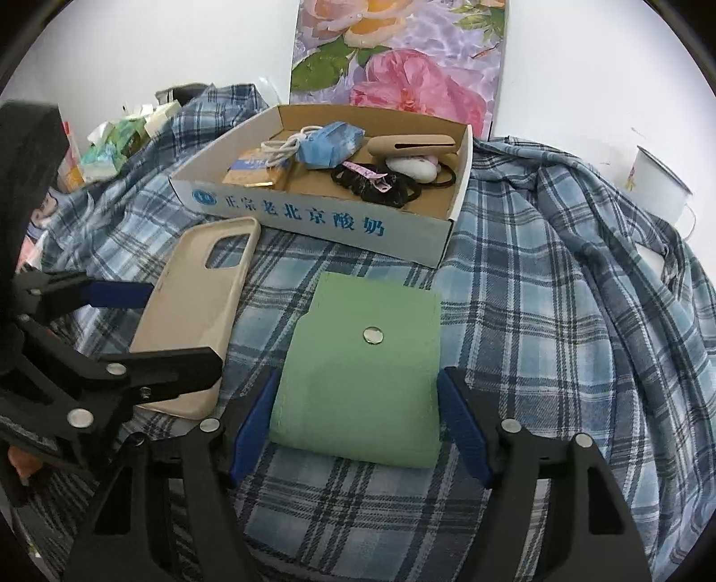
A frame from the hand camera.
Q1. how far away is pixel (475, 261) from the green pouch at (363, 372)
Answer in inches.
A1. Somewhere around 4.2 inches.

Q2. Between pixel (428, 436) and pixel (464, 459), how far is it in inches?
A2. 1.0 inches

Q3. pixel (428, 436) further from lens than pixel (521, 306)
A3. no

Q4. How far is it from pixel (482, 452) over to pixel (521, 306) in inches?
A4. Straight line: 4.3 inches.

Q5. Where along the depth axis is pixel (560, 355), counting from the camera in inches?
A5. It's roughly 4.8 inches from the lens.

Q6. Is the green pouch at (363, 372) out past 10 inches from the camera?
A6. no

